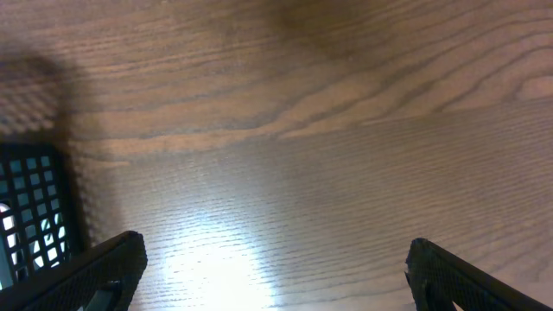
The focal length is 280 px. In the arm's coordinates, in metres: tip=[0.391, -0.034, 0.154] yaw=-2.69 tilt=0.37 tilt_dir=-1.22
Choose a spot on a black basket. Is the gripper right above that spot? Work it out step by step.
Black basket: at (41, 242)
Spot straight below the gripper: (268, 182)
Error right in the picture ≈ -0.178 m
Error up in the picture ≈ -0.042 m
Picture right, in the arm's axes = (cos(yaw), sin(yaw)) = (cos(-2.69), sin(-2.69)) = (-0.900, -0.436)
Picture up, in the arm's axes = (-sin(yaw), cos(yaw)) = (0.436, -0.900)
Move = error right × picture right + error up × picture up = -0.178 × (-0.900, -0.436) + (-0.042) × (0.436, -0.900) = (0.142, 0.115) m
New position = tip + move = (0.391, -0.034) + (0.142, 0.115) = (0.533, 0.081) m
Length of the move = √(0.142² + 0.115²) = 0.183 m
Lined up (within 0.02 m)? 0.183 ≥ 0.02, so no
